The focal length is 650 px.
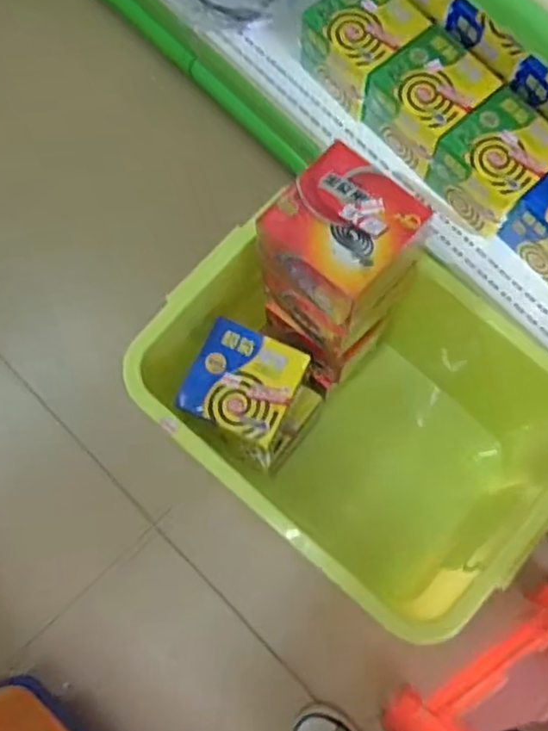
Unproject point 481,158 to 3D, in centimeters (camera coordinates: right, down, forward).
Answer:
(28.5, -27.5, 87.3)

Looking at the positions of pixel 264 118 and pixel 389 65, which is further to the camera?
pixel 264 118

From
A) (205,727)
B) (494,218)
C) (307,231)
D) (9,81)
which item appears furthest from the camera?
(9,81)

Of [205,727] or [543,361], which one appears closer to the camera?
[543,361]

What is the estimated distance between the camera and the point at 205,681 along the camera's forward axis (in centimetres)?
103.2

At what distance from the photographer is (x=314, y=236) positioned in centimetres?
67.3

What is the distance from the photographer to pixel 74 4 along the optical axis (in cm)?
177.6

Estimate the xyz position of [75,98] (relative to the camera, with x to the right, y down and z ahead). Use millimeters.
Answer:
(-506, -688, 1811)

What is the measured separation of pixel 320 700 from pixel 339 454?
0.381 m

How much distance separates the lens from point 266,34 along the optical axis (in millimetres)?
1047

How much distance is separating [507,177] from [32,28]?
1368mm

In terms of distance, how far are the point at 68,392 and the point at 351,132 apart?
0.679 m

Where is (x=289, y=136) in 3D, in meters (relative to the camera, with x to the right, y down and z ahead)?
(0.032, -0.360, 1.067)

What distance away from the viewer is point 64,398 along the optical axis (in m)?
1.221

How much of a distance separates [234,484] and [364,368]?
0.360 m

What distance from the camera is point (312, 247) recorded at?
0.674 meters

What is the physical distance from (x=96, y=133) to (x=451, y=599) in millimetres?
1554

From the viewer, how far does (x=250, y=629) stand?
100.3cm

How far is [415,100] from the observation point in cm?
90.2

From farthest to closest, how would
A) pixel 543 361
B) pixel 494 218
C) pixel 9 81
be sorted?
pixel 9 81 > pixel 494 218 > pixel 543 361

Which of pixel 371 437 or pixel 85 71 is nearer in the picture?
pixel 371 437

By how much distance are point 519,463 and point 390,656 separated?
1.187ft

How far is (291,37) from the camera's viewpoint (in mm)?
1028
